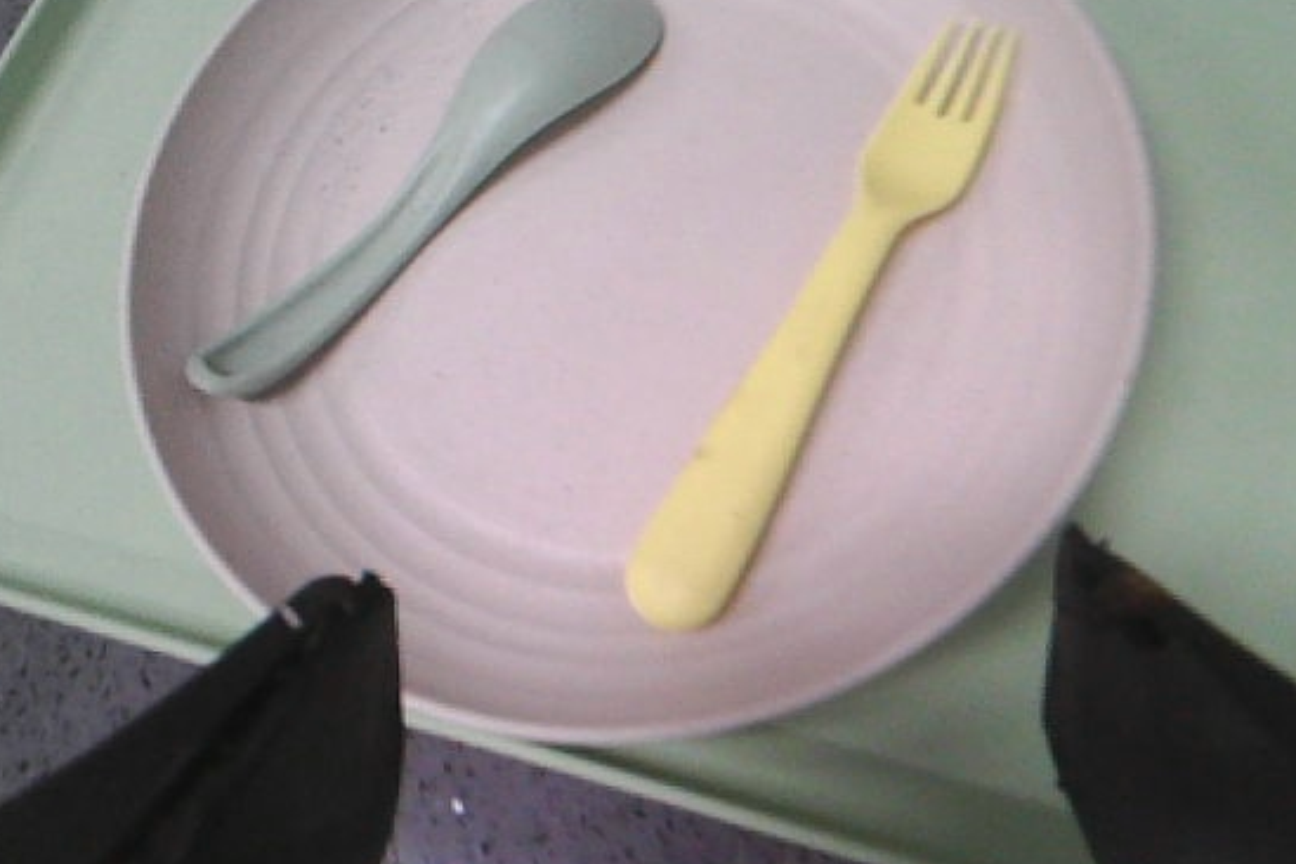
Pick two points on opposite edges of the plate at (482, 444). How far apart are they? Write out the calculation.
Real size ≈ 21.7 cm
Opposite edges: (163, 478), (1119, 84)
Size in the image = √((1119 - 163)² + (478 - 84)²) = 1034 px
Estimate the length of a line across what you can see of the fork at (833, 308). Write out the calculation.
Real size ≈ 16.1 cm
Opposite edges: (652, 625), (995, 27)
Size in the image = √((995 - 652)² + (625 - 27)²) = 689 px
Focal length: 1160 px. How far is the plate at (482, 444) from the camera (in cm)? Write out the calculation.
Depth = focal length · real size / size in the image = 1160 · 21.7 / 1034 = 24.3 cm
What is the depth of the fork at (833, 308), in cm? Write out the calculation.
Depth = focal length · real size / size in the image = 1160 · 16.1 / 689 = 27.1 cm
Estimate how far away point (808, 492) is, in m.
0.252
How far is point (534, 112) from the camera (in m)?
0.287
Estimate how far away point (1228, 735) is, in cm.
8.1
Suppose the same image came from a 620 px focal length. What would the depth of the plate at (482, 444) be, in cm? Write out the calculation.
Depth = focal length · real size / size in the image = 620 · 21.7 / 1034 = 13.0 cm
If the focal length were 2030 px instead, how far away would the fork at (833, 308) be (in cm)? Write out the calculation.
Depth = focal length · real size / size in the image = 2030 · 16.1 / 689 = 47.4 cm
